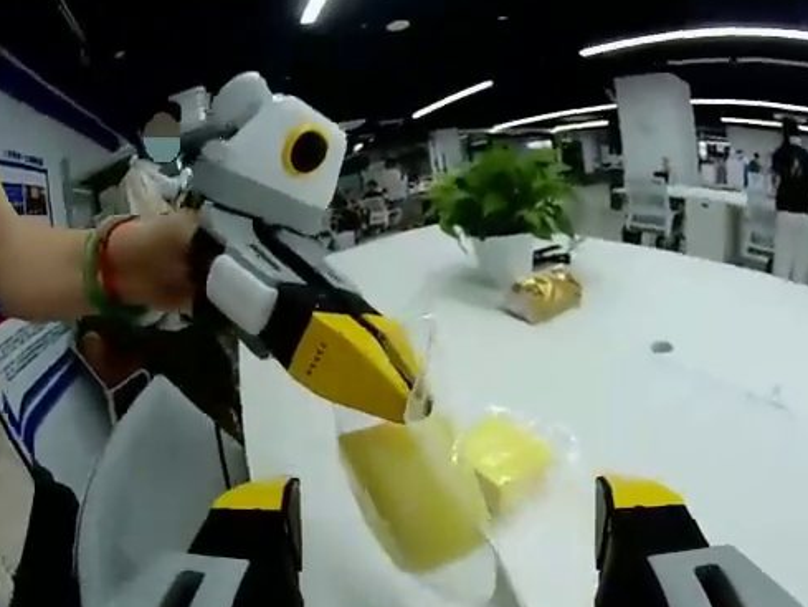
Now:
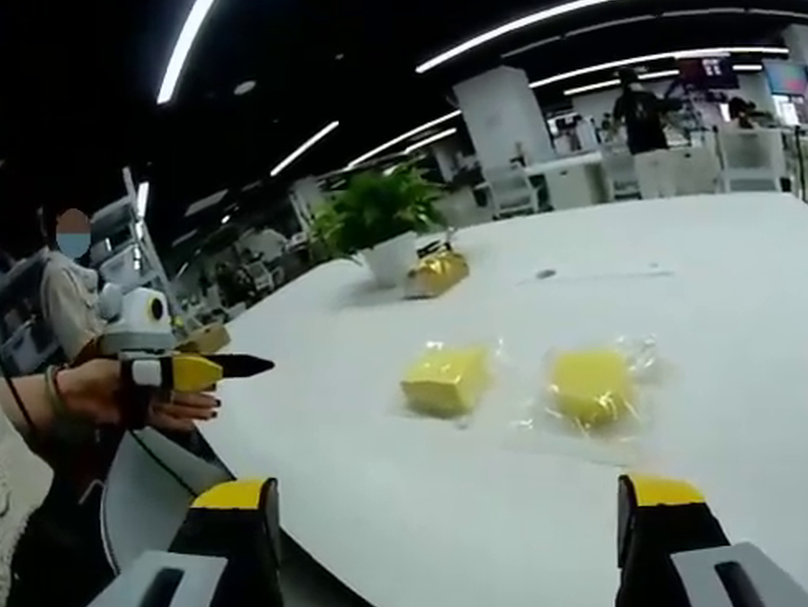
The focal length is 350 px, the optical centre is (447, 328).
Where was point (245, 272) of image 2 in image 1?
[363, 204]
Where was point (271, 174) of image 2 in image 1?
[413, 116]
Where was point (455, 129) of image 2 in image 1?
[607, 122]
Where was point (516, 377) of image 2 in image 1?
[575, 492]
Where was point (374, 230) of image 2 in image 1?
[490, 222]
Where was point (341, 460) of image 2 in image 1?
[353, 501]
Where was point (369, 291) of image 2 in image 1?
[471, 282]
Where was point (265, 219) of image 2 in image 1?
[398, 156]
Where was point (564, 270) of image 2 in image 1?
[681, 350]
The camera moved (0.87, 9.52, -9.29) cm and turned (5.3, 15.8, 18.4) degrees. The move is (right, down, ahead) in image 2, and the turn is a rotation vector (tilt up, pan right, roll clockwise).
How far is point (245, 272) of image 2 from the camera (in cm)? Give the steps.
In image 1: (363, 204)
Lens distortion: too large to triangulate
Estimated depth ~ 508.6 cm
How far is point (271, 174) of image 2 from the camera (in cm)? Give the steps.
In image 1: (413, 116)
Lens distortion: too large to triangulate
Estimated depth ~ 513.9 cm
